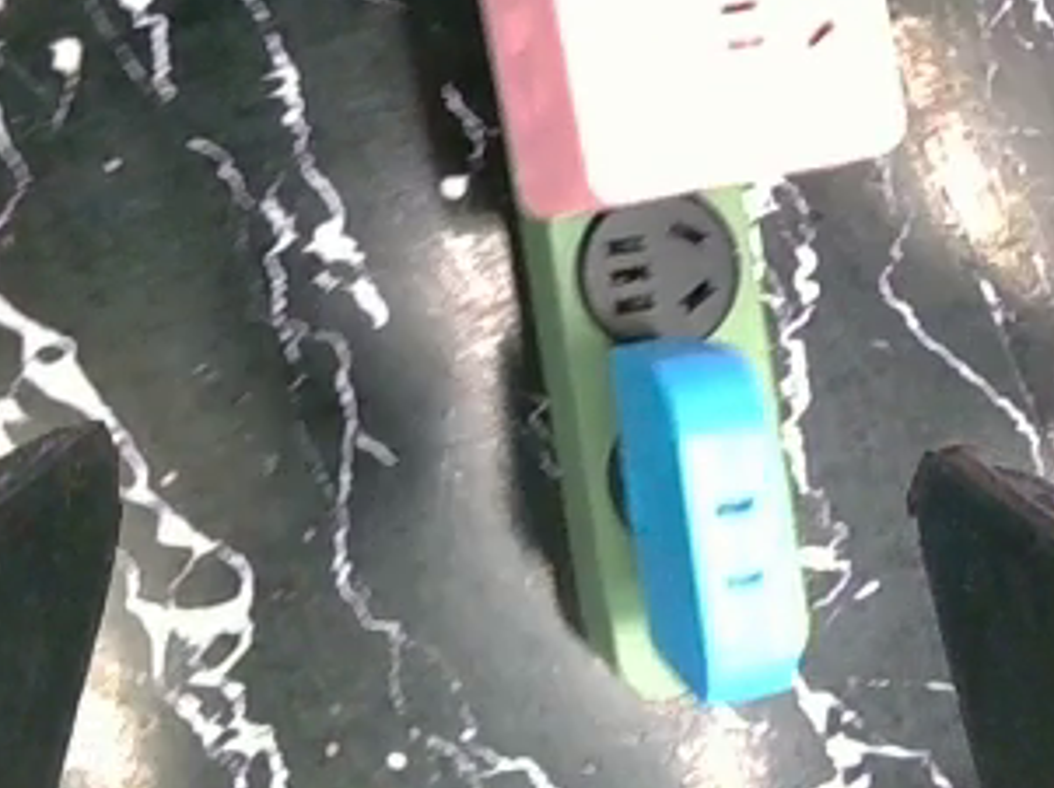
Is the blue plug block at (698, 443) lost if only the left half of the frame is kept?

yes

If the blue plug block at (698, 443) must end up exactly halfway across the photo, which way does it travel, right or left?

left

